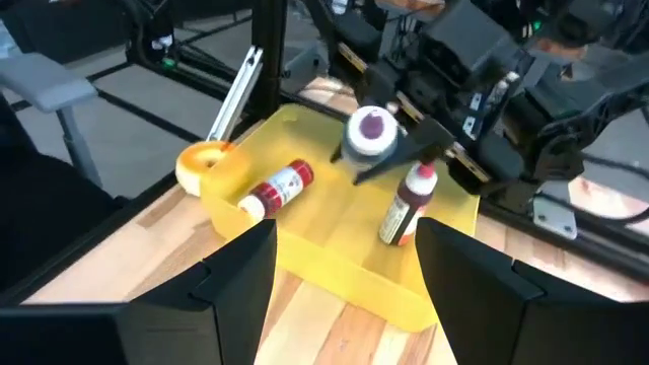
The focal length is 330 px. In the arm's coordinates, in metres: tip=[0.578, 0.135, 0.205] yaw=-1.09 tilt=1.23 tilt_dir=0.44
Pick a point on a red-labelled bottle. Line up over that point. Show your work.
Red-labelled bottle: at (276, 190)
Going straight down, the gripper lands: below the image
Offset right in the image ~ -0.044 m
Offset up in the image ~ 0.193 m
Image right, in the arm's axes = (cos(yaw), sin(yaw)) = (cos(-1.09), sin(-1.09)) = (0.462, -0.887)
Image up, in the arm's axes = (-sin(yaw), cos(yaw)) = (0.887, 0.462)
Move = offset right * image right + offset up * image up = -0.044 * (0.462, -0.887) + 0.193 * (0.887, 0.462) = (0.151, 0.128) m
Goal = tip + move = (0.578, 0.135) + (0.151, 0.128) = (0.729, 0.263) m
Length of the move = sqrt(0.151**2 + 0.128**2) = 0.198 m
Lined up before moving (within 0.02 m)? 0.198 >= 0.02, so no
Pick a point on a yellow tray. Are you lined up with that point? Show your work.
Yellow tray: at (335, 228)
Going straight down, the gripper lands: below the image
Offset right in the image ~ 0.025 m
Offset up in the image ~ 0.178 m
Image right, in the arm's axes = (cos(yaw), sin(yaw)) = (cos(-1.09), sin(-1.09)) = (0.462, -0.887)
Image up, in the arm's axes = (-sin(yaw), cos(yaw)) = (0.887, 0.462)
Move = offset right * image right + offset up * image up = 0.025 * (0.462, -0.887) + 0.178 * (0.887, 0.462) = (0.169, 0.060) m
Goal = tip + move = (0.578, 0.135) + (0.169, 0.060) = (0.747, 0.195) m
Length of the move = sqrt(0.169**2 + 0.060**2) = 0.179 m
Lined up (within 0.02 m)? 0.179 >= 0.02, so no
